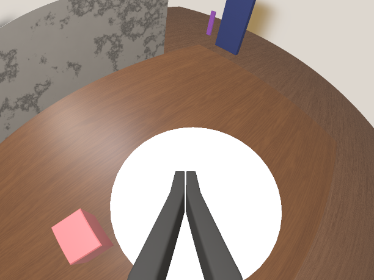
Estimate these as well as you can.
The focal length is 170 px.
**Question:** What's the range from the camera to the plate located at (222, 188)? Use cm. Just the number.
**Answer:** 23.6

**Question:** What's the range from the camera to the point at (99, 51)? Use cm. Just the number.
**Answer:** 47.2

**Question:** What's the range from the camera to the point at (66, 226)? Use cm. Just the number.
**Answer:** 13.2

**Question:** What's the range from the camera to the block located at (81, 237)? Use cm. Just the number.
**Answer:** 13.0

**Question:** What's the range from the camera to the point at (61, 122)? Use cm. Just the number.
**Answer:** 26.6

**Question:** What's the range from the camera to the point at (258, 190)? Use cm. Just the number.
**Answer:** 23.4

